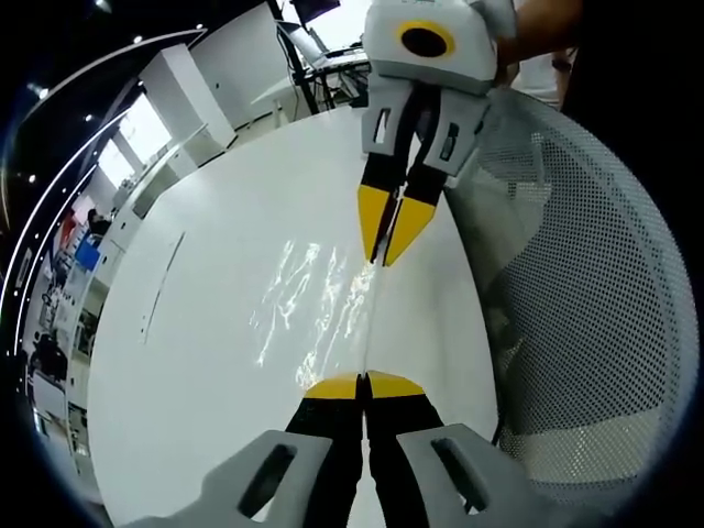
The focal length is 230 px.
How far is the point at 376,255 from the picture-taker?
161 mm

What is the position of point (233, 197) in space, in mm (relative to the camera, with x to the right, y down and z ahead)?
(-294, -159, 480)

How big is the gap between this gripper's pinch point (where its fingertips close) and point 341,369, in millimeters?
104

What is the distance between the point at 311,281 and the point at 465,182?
0.24 metres

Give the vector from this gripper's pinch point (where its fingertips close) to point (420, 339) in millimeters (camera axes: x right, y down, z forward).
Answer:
(63, 21, 85)

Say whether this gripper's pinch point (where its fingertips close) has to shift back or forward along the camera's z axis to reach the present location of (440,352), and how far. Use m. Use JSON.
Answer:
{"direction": "forward", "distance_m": 0.073}

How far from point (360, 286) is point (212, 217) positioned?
421 millimetres

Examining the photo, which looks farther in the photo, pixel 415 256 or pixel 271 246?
pixel 271 246

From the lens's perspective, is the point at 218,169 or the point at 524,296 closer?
the point at 524,296

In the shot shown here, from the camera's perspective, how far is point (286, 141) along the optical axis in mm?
581

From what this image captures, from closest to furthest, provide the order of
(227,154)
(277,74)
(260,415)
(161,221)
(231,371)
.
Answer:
(260,415) → (231,371) → (161,221) → (227,154) → (277,74)

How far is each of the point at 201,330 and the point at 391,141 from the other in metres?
0.35

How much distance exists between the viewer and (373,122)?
0.13m

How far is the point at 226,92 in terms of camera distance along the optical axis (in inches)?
122.05

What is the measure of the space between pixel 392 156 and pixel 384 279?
0.15m

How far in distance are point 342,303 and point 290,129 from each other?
2.124 ft

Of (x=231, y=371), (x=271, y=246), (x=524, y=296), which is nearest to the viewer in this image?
(x=524, y=296)

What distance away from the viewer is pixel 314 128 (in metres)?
0.58

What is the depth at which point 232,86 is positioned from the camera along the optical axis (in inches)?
119.09

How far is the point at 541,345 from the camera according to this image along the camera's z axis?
0.466ft

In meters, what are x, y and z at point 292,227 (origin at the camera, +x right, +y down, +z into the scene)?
(-0.102, -0.058, 0.349)

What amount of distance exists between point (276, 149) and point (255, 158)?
0.07 m

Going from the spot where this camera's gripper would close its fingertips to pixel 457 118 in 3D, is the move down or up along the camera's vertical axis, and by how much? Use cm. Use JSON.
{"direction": "up", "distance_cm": 14.0}

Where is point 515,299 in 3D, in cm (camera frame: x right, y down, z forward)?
(15.3, 3.4, 18.7)

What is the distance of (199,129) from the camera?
2617mm

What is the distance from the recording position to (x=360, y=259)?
280mm
